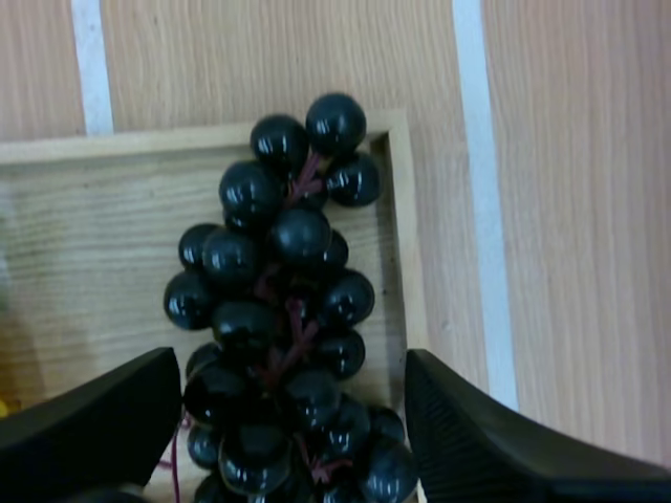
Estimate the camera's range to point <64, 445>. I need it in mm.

69

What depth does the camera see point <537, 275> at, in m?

0.179

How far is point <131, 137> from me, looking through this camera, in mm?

153

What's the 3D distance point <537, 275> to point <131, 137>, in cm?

17.7

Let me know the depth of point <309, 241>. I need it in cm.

13.1

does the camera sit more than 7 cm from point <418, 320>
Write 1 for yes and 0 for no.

1

